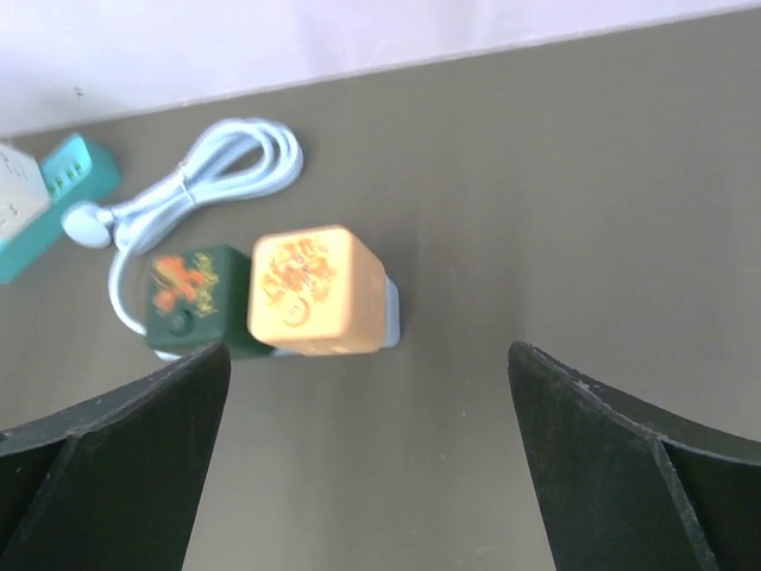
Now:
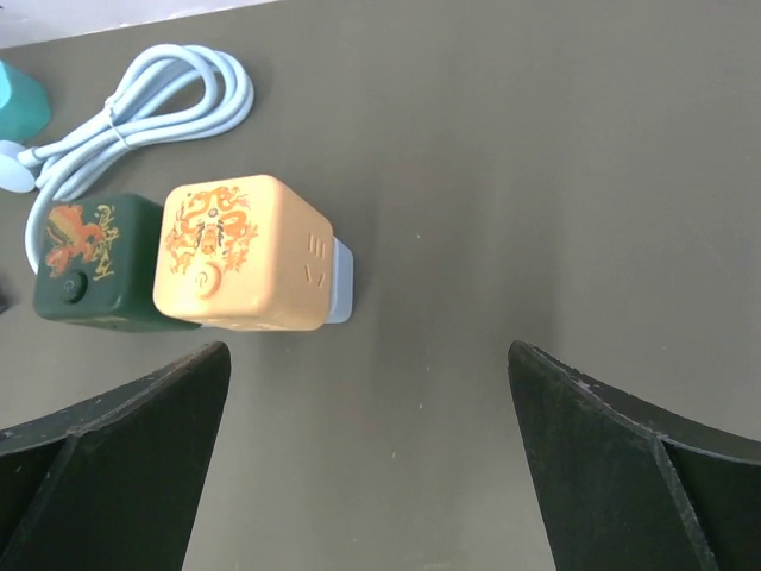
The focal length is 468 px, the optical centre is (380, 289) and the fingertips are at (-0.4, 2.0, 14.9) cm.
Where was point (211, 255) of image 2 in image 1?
[300, 292]
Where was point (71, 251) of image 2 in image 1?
[177, 294]
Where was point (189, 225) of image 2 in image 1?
[280, 270]
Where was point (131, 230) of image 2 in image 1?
[228, 275]
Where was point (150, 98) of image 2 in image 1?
[216, 163]
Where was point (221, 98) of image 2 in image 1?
[277, 163]
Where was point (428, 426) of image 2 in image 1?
[469, 431]
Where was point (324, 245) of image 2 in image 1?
[379, 282]
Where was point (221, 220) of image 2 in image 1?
[307, 265]
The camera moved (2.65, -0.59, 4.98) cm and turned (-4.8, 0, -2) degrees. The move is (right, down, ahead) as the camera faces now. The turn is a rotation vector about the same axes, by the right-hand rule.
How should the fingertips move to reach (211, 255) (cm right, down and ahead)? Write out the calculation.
In image 1: (300, 292)
Lens distortion: small
Corrected for the turn = (300, 292) rotated by (4.8, 0, 2) degrees = (300, 250)
Disparity in x = 300 - 211 = 89 px
Pixels from centre = 300 - 380 = -80 px
Depth = (focal length · move right - pixels from centre · move ahead) / disparity = (468 · 2.65 - (-80) · 4.98) / 89 = (1240.2 - (-398.4)) / 89 = 1638.6 / 89 = 18.4 cm
Right of the camera = (x - centre x) · depth / focal length = (211 - 380) · 18.4 / 468 = -6.6 cm
Down from the camera = (y - centre y) · depth / focal length = (255 - 289) · 18.4 / 468 = -1.3 cm
Offset = (right, down, depth) - fingertips = (-6.6, -1.3, 18.4) - (-0.4, 2.0, 14.9) = (-6.2, -3.3, 3.5) cm
Between the fingers? no
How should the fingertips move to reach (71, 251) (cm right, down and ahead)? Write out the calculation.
In image 1: (177, 294)
Lens distortion: small
Corrected for the turn = (177, 294) rotated by (4.8, 0, 2) degrees = (177, 248)
Disparity in x = 177 - 71 = 106 px
Pixels from centre = 177 - 380 = -203 px
Depth = (focal length · move right - pixels from centre · move ahead) / disparity = (468 · 2.65 - (-203) · 4.98) / 106 = (1240.2 - (-1010.94)) / 106 = 2251.14 / 106 = 21.2 cm
Right of the camera ≈ -14.2 cm
Down from the camera ≈ -1.7 cm
Offset = (right, down, depth) - fingertips = (-14.2, -1.7, 21.2) - (-0.4, 2.0, 14.9) = (-13.8, -3.7, 6.3) cm
Between the fingers? no
